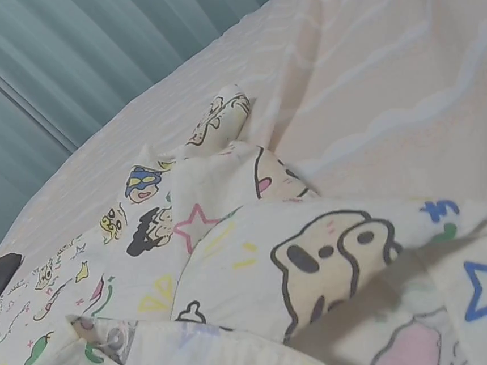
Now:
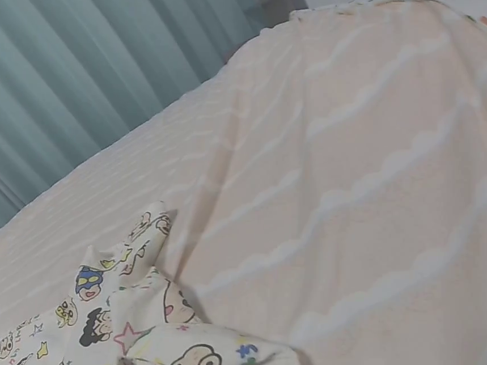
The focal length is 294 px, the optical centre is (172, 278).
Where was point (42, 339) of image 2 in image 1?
[83, 259]
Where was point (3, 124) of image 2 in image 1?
[51, 67]
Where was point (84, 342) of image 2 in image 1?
[133, 251]
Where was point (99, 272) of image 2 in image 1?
[156, 173]
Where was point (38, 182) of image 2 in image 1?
[90, 124]
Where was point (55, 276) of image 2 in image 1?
[104, 195]
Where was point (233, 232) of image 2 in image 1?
[344, 97]
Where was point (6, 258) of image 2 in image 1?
[57, 195]
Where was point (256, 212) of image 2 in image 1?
[374, 72]
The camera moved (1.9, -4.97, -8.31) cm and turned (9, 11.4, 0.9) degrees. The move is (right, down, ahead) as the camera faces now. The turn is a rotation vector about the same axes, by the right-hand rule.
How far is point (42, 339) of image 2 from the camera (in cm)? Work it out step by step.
Match in image 1: (83, 259)
Lens distortion: too large to triangulate
Depth by eye ≈ 34.7 cm
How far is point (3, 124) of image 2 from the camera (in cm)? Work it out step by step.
Match in image 1: (51, 67)
Lens distortion: too large to triangulate
Depth by eye ≈ 136.3 cm
